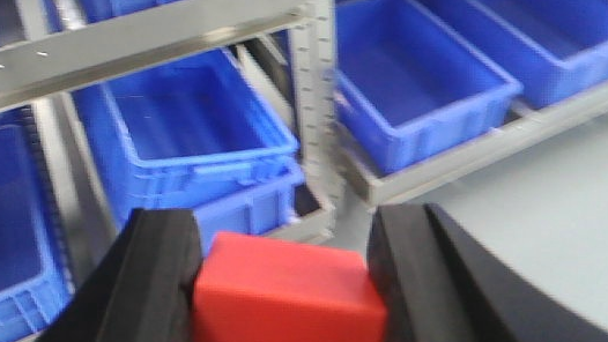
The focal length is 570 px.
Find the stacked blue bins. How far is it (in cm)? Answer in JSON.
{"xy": [190, 131], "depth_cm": 133.9}
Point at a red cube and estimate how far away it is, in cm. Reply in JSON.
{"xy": [284, 306], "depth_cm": 9.6}
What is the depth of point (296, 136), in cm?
132.6
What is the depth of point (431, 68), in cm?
154.6
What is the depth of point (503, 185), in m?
1.539
